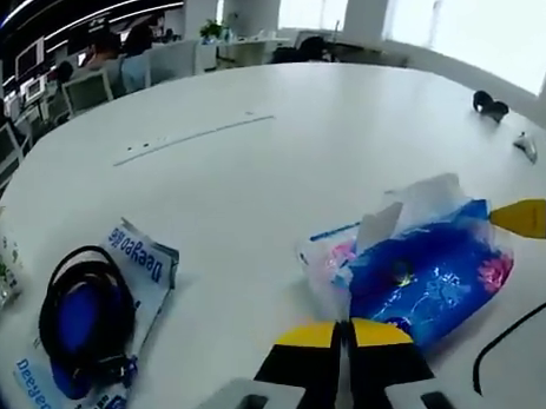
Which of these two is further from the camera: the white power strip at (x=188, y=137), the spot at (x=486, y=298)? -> the white power strip at (x=188, y=137)
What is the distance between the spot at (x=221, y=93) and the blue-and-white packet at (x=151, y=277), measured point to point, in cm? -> about 53.1 centimeters
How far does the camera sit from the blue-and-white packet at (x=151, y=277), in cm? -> about 17.4 centimeters
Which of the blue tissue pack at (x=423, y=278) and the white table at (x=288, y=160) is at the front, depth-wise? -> the blue tissue pack
